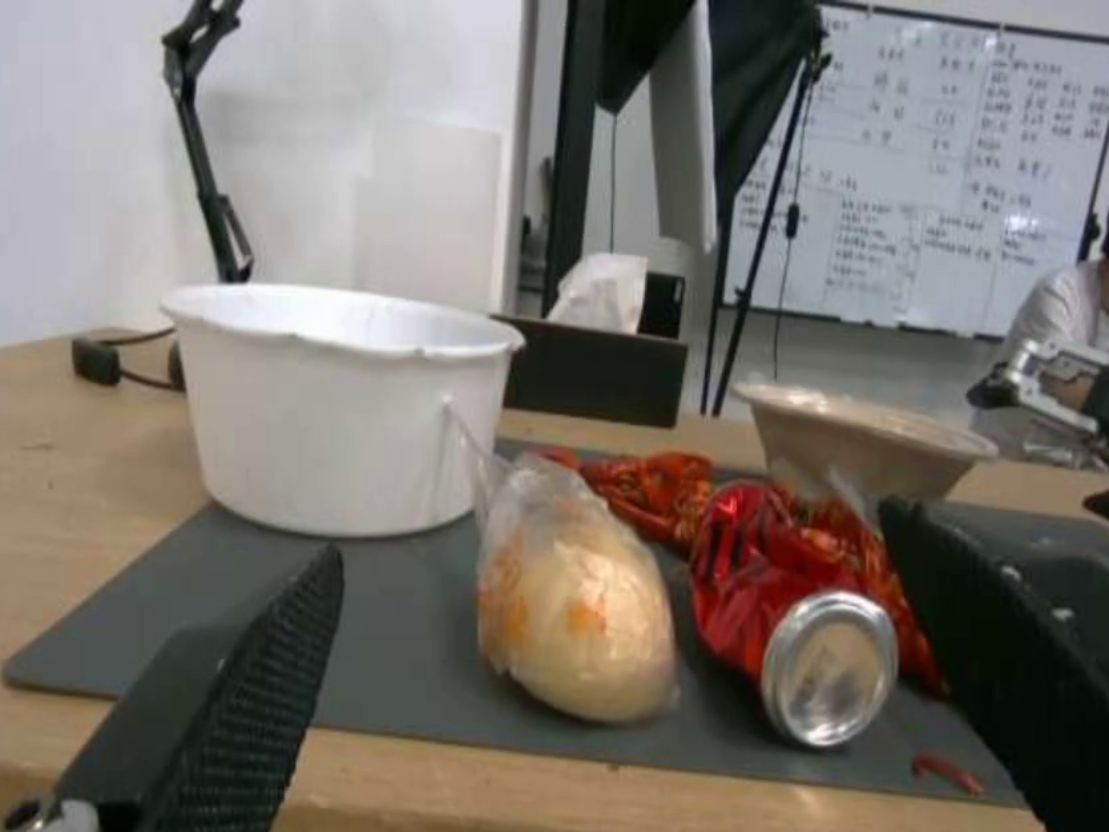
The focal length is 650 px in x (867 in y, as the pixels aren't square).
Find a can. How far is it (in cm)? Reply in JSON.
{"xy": [830, 659], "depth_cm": 24.2}
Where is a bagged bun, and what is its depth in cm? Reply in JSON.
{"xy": [573, 600], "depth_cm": 24.3}
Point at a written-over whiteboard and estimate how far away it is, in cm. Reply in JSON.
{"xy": [954, 148], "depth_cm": 242.0}
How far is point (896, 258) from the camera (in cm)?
251.6
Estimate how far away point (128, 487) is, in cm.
39.6
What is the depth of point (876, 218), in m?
2.481
